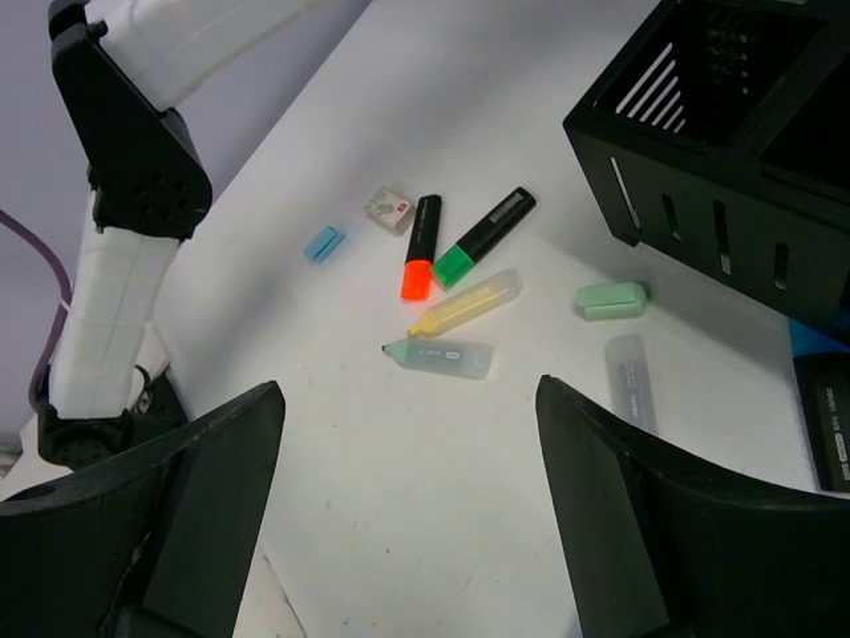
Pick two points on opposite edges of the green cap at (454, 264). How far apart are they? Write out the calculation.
Real span ≈ 3.2 cm
Edges: (438, 280), (466, 253)
Apparent span = √((466 - 438)² + (280 - 253)²) = 39 px
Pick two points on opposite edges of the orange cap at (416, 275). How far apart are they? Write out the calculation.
Real span ≈ 3.5 cm
Edges: (414, 300), (418, 260)
Apparent span = √((418 - 414)² + (300 - 260)²) = 40 px
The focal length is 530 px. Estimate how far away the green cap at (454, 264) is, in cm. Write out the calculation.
Depth = focal length × real span / apparent span = 530 × 3.2 / 39 = 43.5 cm
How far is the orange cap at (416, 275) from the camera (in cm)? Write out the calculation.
Depth = focal length × real span / apparent span = 530 × 3.5 / 40 = 46.4 cm
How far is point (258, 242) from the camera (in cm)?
62.5
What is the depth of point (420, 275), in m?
0.460
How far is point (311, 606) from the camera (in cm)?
40.6
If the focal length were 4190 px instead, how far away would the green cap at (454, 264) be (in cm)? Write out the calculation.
Depth = focal length × real span / apparent span = 4190 × 3.2 / 39 = 343.8 cm
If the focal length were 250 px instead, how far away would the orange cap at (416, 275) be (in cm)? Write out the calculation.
Depth = focal length × real span / apparent span = 250 × 3.5 / 40 = 21.9 cm
